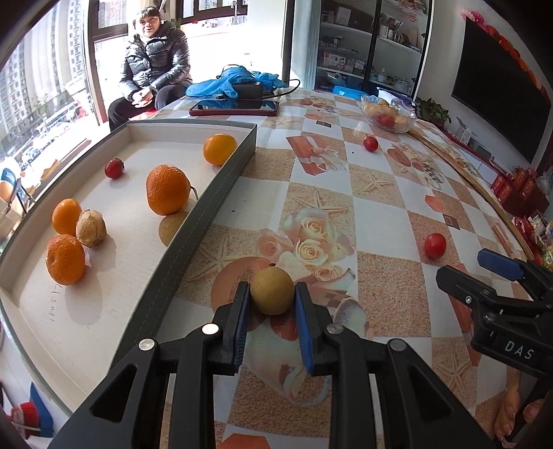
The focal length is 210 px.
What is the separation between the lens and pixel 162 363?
6.0 centimetres

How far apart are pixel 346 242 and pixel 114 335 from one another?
177mm

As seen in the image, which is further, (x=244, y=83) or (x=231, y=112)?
(x=244, y=83)

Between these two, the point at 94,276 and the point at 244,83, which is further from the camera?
the point at 244,83

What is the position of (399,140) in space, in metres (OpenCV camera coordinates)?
(0.241, -0.180, 0.317)

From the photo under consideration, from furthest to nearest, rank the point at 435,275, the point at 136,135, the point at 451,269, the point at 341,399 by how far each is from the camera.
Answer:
the point at 136,135 > the point at 435,275 > the point at 451,269 > the point at 341,399

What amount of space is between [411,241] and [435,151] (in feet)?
1.041

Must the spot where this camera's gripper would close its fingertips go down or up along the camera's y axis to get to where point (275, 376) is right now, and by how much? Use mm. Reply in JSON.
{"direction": "down", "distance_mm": 41}

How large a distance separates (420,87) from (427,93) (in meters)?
0.095

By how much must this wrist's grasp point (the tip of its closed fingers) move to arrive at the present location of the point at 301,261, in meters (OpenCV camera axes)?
(0.021, -0.017, 0.013)

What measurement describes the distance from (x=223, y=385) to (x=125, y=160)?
270 mm

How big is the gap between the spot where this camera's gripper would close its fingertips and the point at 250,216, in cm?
6.5

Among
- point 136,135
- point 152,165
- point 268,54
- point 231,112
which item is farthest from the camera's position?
point 268,54

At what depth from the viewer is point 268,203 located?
178mm

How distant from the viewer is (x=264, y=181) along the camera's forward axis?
0.650ft

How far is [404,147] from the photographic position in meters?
0.298

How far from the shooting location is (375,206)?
0.609ft

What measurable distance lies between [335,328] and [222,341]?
4.4 centimetres

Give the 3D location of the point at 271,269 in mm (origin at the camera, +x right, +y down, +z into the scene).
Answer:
(0, 18, 113)

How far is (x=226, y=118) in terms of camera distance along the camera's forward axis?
0.309 m

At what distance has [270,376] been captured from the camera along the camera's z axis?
9.6 centimetres

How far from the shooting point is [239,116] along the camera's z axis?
31.3 centimetres

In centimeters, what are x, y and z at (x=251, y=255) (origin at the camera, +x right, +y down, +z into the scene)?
(-1.4, 1.3, 14.6)

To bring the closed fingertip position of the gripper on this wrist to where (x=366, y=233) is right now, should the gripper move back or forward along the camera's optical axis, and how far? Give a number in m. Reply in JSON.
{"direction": "forward", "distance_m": 0.033}

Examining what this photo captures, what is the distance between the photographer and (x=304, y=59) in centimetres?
105.9

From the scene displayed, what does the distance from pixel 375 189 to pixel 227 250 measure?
16.3 centimetres

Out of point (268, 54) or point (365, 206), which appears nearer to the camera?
point (365, 206)
